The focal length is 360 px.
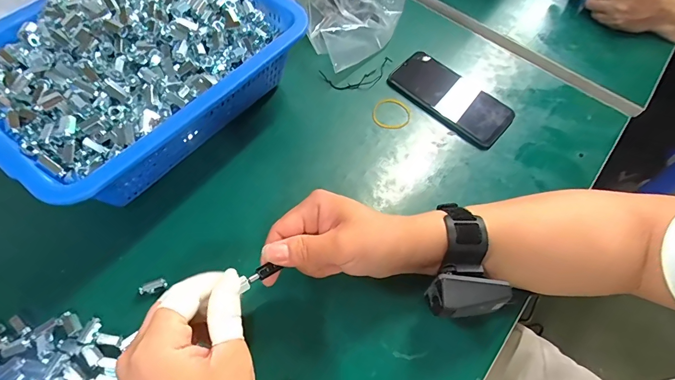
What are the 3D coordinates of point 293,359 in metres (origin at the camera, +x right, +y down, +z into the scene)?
(-0.039, 0.148, 0.319)

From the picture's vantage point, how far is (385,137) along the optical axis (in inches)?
17.18

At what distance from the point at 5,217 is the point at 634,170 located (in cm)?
129.1

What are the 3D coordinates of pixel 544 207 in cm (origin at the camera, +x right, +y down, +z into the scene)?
(18.9, 1.6, 33.2)

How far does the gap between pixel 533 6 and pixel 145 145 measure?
1.945ft

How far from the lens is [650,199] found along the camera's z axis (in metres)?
0.329

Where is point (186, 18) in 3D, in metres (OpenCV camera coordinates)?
(-0.153, -0.173, 0.367)

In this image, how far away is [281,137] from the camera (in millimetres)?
428

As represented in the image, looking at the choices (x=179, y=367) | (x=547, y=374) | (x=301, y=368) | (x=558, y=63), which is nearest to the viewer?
(x=179, y=367)

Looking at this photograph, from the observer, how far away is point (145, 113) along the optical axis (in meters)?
0.330

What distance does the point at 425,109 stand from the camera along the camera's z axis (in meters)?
0.455

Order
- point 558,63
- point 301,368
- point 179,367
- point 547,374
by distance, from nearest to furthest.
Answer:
point 179,367 → point 301,368 → point 547,374 → point 558,63

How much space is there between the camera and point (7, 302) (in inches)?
12.91

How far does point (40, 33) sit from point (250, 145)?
22.0 cm

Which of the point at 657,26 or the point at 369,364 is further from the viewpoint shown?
the point at 657,26

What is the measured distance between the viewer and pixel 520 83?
1.590 feet

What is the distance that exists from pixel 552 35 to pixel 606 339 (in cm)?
93.2

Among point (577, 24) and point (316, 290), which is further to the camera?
point (577, 24)

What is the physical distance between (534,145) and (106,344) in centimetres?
49.4

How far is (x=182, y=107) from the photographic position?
0.330 meters

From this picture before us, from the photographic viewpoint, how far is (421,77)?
0.472 m

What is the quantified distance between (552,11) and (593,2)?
5.4 centimetres

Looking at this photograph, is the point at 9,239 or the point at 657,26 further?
the point at 657,26
